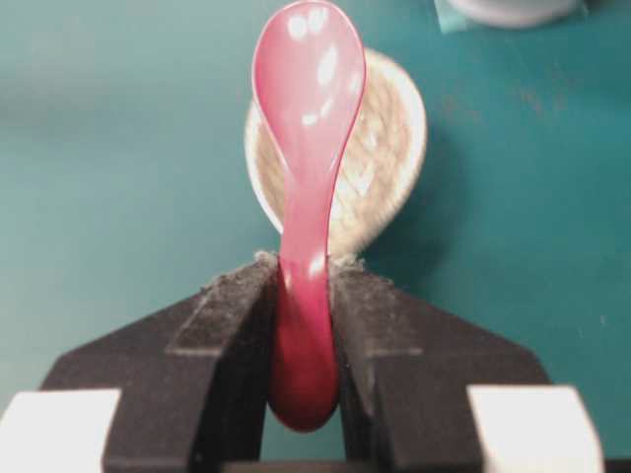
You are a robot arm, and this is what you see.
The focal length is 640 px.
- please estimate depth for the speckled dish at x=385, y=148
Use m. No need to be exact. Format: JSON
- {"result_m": 0.24}
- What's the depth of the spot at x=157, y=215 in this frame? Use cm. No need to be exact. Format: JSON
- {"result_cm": 25}
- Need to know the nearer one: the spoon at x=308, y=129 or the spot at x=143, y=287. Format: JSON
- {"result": "spoon at x=308, y=129"}
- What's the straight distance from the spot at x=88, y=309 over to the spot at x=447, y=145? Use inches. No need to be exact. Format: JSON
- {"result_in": 6}
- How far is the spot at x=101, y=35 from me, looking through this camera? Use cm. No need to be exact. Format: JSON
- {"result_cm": 32}
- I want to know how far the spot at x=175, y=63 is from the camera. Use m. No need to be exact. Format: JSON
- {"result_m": 0.30}
